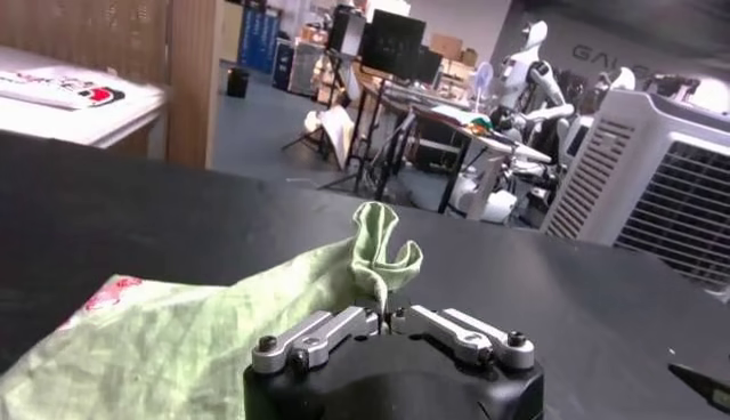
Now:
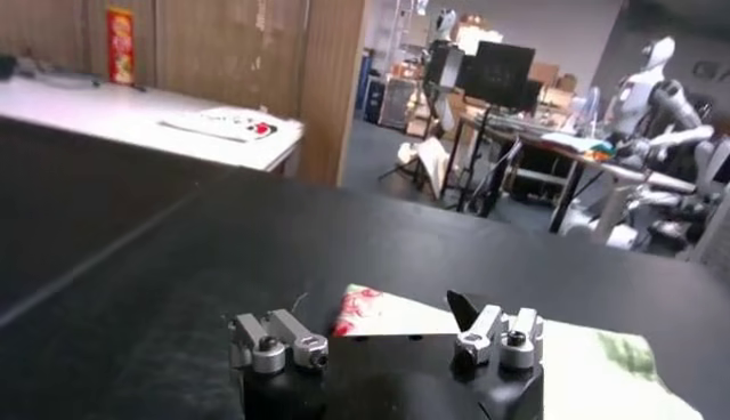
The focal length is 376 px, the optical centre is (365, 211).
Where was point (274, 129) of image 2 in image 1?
[120, 95]
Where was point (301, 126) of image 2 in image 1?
[160, 92]
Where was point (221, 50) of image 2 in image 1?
out of view
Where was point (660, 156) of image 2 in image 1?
[536, 130]
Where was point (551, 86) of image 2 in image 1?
[455, 59]
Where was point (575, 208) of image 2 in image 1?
[467, 176]
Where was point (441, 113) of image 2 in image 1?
[347, 81]
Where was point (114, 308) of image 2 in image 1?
out of view
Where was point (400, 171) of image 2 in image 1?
[306, 140]
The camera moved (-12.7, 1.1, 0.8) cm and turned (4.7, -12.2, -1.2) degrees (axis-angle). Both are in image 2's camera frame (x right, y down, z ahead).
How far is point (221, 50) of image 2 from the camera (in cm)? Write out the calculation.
In image 1: out of view, so can't triangulate
Estimated depth ≈ 130.0 cm
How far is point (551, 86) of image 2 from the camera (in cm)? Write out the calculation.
In image 1: (455, 59)
Lens distortion: small
Without the rotation = (455, 59) rotated by (-4.7, 12.2, 1.2) degrees = (544, 86)
Disparity in x = 544 - 551 = -7 px, too small to triangulate
Estimated depth ≈ 631.9 cm
